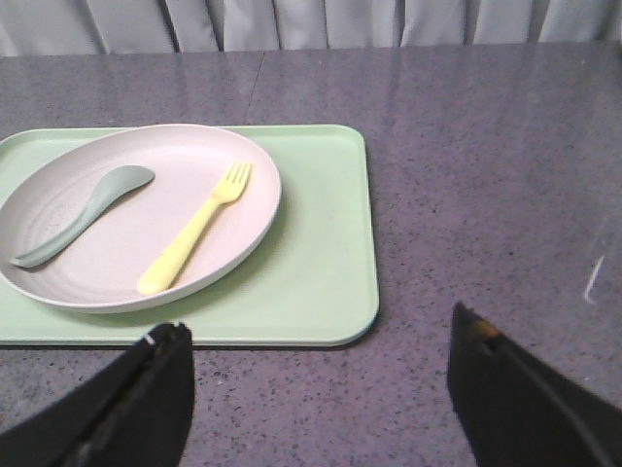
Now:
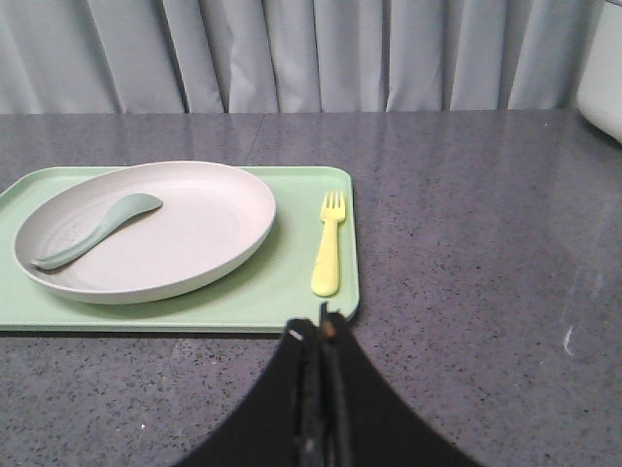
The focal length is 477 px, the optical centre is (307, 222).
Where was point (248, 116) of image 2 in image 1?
[245, 55]
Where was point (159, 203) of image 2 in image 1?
[152, 176]
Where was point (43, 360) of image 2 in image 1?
[33, 379]
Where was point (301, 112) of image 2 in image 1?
[305, 49]
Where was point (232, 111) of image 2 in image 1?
[228, 49]
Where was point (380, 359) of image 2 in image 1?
[404, 376]
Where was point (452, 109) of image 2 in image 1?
[476, 43]
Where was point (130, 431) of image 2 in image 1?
out of view
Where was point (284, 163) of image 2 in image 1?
[288, 118]
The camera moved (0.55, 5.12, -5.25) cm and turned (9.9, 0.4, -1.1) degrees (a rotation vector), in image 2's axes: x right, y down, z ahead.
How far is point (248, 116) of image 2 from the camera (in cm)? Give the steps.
Same point in image 1: (245, 55)
Lens distortion: small
Corrected for the turn = (245, 55) rotated by (-9.9, -0.4, 1.1) degrees = (247, 142)
Disparity in y = 142 - 116 = 26 px
Pixels from centre = 142 - 222 = -80 px
Depth = (focal length * move down - pixels from centre * move ahead) / disparity = (477 * 5.12 - (-80) * (-5.25)) / 26 = (2442.24 - 420) / 26 = 2022.24 / 26 = 77.8 cm
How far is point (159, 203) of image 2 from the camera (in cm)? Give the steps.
Same point in image 1: (152, 176)
Lens distortion: small
Corrected for the turn = (152, 176) rotated by (-9.9, -0.4, 1.1) degrees = (149, 256)
Disparity in y = 256 - 203 = 53 px
Pixels from centre = 256 - 222 = 34 px
Depth = (focal length * move down - pixels from centre * move ahead) / disparity = (477 * 5.12 - 34 * (-5.25)) / 53 = (2442.24 - (-178.5)) / 53 = 2620.74 / 53 = 49.4 cm
